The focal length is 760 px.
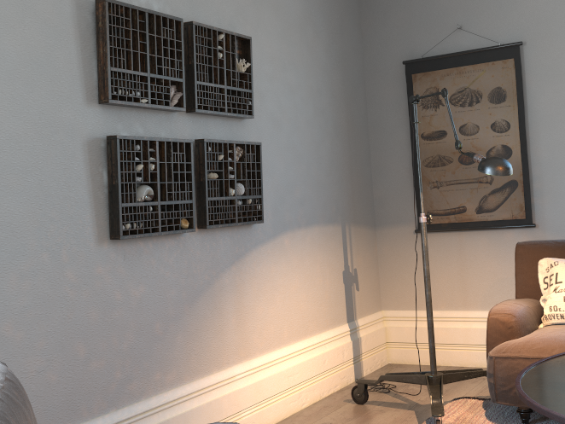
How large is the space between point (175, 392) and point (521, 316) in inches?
64.6

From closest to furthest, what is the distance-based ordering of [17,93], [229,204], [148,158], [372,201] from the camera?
[17,93], [148,158], [229,204], [372,201]

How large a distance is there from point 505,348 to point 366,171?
76.2 inches

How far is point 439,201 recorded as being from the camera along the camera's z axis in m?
4.86

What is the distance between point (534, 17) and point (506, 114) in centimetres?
61

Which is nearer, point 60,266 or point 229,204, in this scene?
point 60,266

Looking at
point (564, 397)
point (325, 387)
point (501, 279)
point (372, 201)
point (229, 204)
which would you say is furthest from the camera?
point (372, 201)

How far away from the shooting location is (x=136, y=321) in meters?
3.17

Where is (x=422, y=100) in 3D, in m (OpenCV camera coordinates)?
(0.91, -0.73, 4.87)

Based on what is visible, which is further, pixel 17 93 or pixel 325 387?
pixel 325 387

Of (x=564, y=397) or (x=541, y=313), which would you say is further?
(x=541, y=313)

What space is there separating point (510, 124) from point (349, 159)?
1.03 m

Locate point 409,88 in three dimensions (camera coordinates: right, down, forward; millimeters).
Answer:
(831, -811, 4912)

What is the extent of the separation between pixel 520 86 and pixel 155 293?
2.60 meters

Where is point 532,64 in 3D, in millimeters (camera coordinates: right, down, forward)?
(1526, -900, 4517)

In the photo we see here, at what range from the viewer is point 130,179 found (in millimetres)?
3105

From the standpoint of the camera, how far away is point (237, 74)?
3.77 metres

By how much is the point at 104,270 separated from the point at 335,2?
2602 millimetres

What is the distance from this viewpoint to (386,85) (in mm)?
5050

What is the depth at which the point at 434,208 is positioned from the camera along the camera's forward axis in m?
4.88

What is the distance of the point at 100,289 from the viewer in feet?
9.90

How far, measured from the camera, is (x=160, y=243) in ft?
10.9

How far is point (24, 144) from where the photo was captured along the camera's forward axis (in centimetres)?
275
